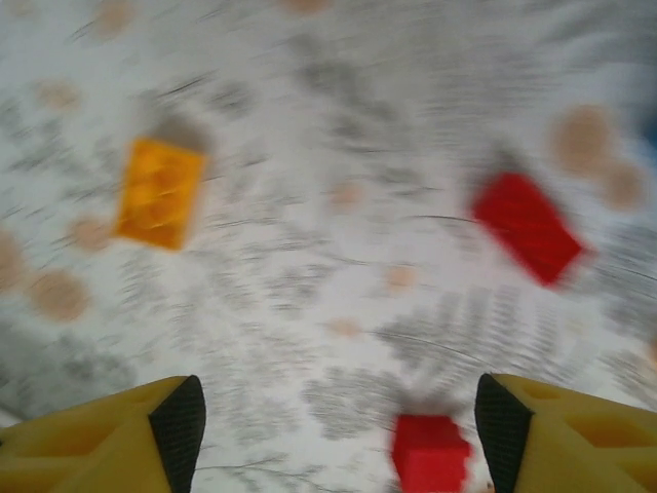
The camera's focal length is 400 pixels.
[request] Compared with the yellow-orange lego seen at (x=162, y=177), which side edge of the frame is the red block seen at (x=429, y=451) farther from, left or right?
[reply] left
[request] Left or right: which direction should I push the yellow-orange lego seen at (x=162, y=177) to widen its gap from the photo's centre line?
[reply] left
[request] From the viewpoint of someone looking back toward the camera, is the red block seen at (x=429, y=451) on their left or right?
[reply] left
